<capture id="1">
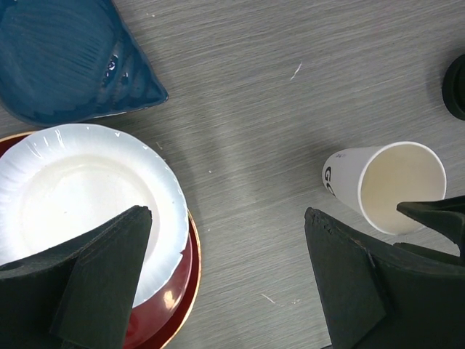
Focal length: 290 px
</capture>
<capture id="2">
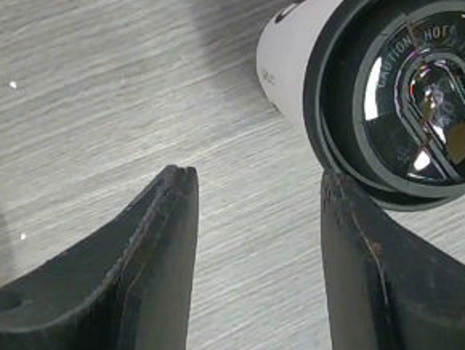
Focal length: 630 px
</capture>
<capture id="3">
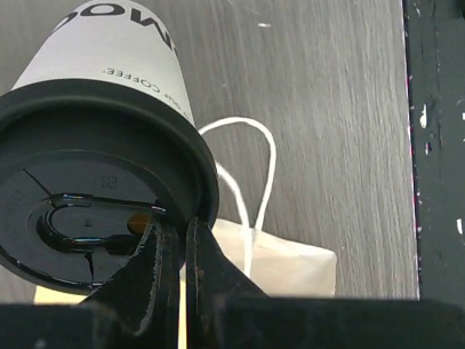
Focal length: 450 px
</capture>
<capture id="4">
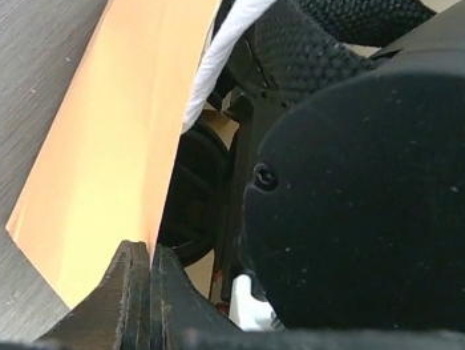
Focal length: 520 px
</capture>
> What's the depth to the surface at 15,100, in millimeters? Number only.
352
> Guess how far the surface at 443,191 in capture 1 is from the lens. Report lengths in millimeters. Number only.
263
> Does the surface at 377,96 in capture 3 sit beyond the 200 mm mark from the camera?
yes
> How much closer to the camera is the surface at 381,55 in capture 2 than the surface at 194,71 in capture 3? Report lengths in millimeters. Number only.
153
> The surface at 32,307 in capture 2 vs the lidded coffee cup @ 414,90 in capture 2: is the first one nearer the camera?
yes
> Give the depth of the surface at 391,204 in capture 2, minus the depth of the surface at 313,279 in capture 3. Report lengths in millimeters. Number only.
-175
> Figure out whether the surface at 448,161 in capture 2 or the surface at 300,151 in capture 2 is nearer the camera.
surface at 448,161 in capture 2
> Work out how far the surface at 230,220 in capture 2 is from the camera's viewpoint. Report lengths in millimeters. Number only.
337
